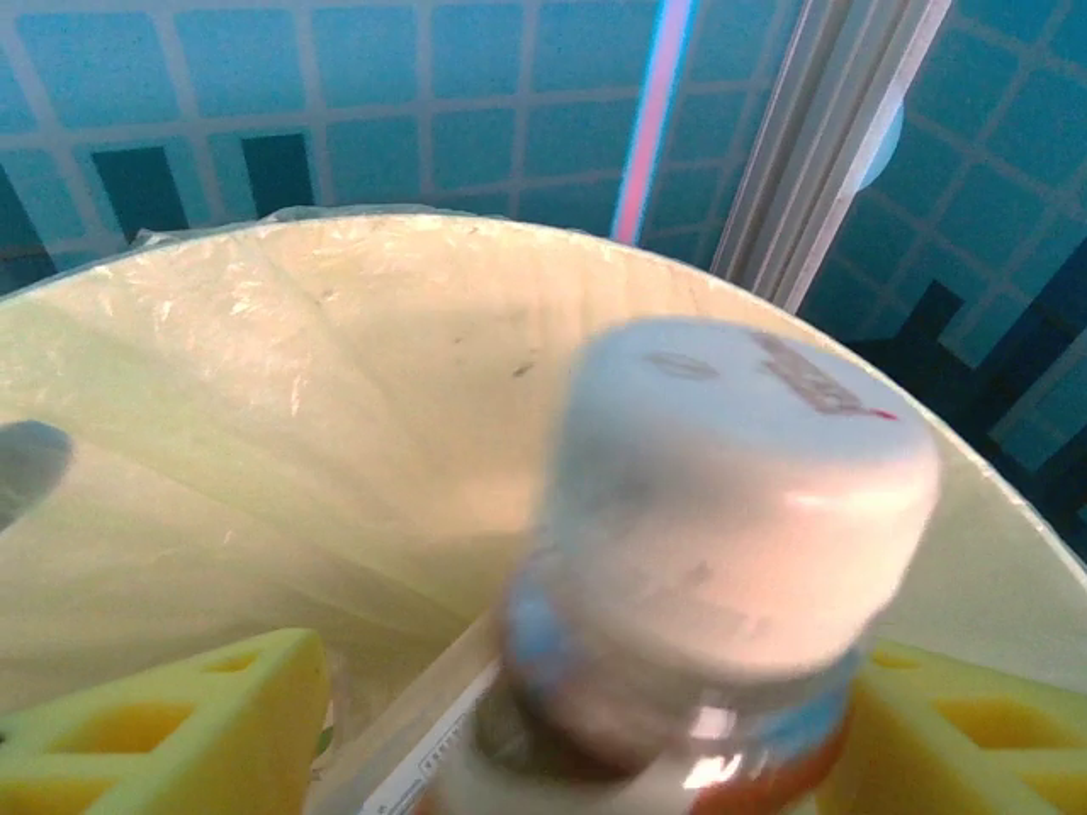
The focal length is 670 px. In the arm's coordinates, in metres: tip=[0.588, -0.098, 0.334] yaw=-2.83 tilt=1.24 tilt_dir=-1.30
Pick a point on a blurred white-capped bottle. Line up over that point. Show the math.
Blurred white-capped bottle: pixel (731, 493)
Going straight down, the gripper lands at: (555, 661)
Gap right in the picture ≈ 0.012 m
Gap up in the picture ≈ -0.002 m
Picture right, in the arm's axes = (cos(yaw), sin(yaw)) = (cos(-2.83), sin(-2.83)) = (-0.952, -0.307)
Picture up, in the arm's axes = (-sin(yaw), cos(yaw)) = (0.307, -0.952)
Move = gap right * picture right + gap up * picture up = 0.012 * (-0.952, -0.307) + (-0.002) * (0.307, -0.952) = (-0.012, -0.002) m
New position = tip + move = (0.588, -0.098) + (-0.012, -0.002) = (0.576, -0.100) m
Distance to move = sqrt((-0.012)^2 + (-0.002)^2) = 0.012 m
Lined up before moving (within 0.02 m)? 0.012 < 0.02, so yes
